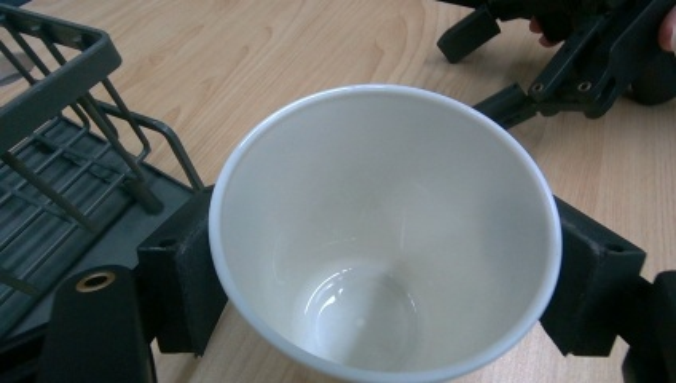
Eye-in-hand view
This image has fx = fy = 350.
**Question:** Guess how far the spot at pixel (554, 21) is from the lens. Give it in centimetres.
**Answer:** About 21.8 cm from the camera.

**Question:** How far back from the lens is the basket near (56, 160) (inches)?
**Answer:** 6.8 in or so.

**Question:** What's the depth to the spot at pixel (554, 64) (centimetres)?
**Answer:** Its depth is about 17.7 cm.

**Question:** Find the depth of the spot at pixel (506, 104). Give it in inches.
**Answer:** 7.5 in, roughly.

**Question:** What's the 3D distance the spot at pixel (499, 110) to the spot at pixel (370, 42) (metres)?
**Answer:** Looks like 0.138 m.

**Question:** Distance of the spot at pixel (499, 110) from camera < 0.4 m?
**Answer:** Yep

